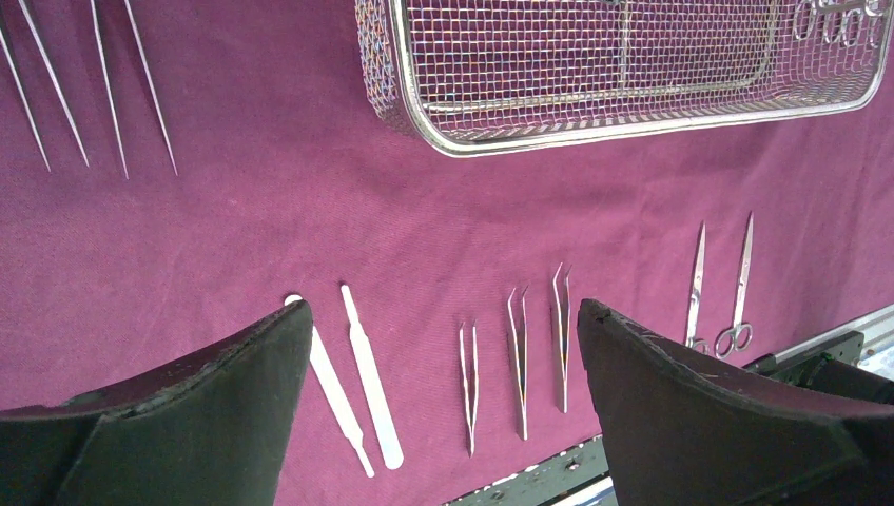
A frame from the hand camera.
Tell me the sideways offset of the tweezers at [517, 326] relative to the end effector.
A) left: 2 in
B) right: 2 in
B
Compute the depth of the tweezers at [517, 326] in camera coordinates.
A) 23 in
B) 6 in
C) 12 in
C
